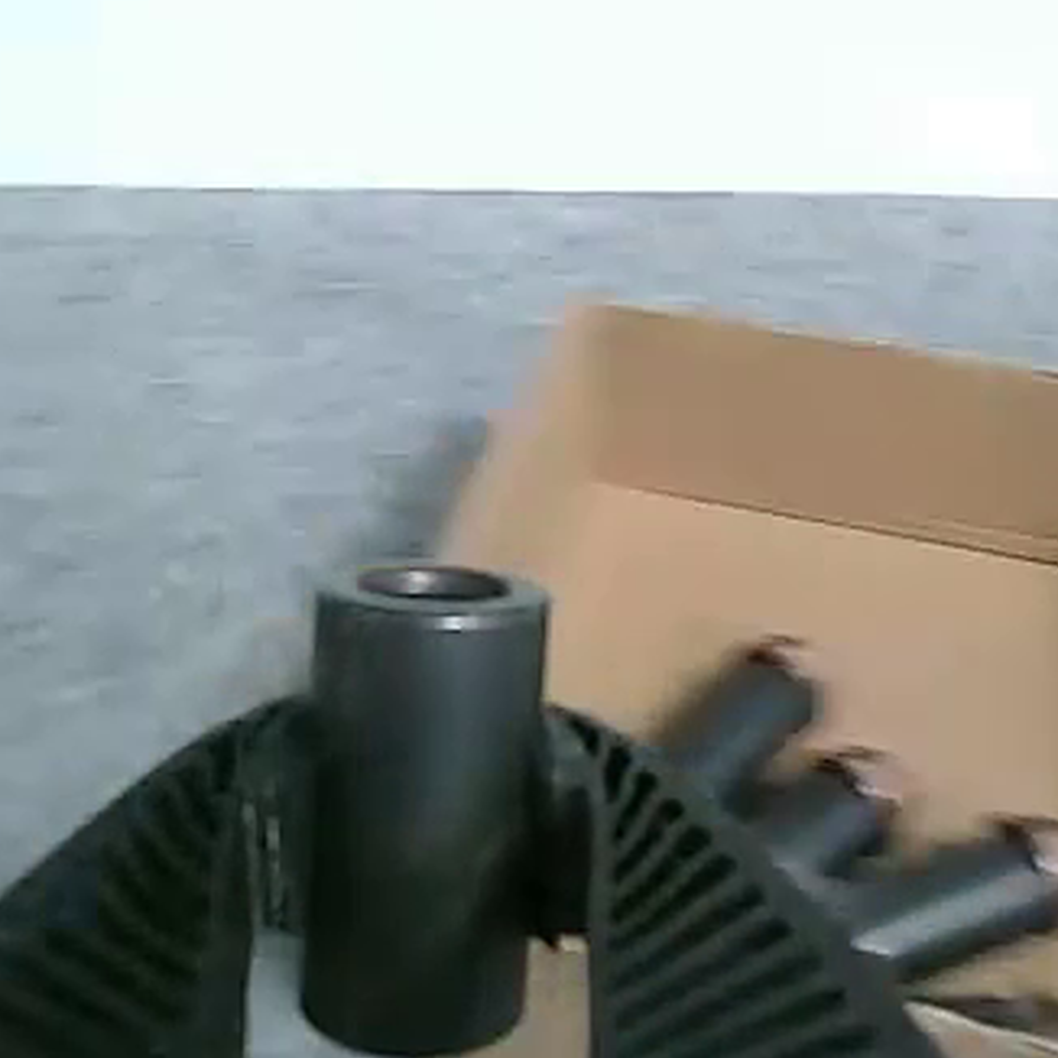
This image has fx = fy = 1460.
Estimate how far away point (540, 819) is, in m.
0.12
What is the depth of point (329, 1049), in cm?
22.5
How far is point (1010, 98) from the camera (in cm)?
45.5
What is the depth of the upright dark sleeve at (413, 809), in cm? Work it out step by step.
Actual size ≈ 1.9 cm
Edges: (312, 807), (539, 813)
Apparent size = sqrt((539 - 312)^2 + (813 - 807)^2) = 227 px
Distance = focal length * actual size / apparent size = 1460 * 1.9 / 227 = 12.2 cm
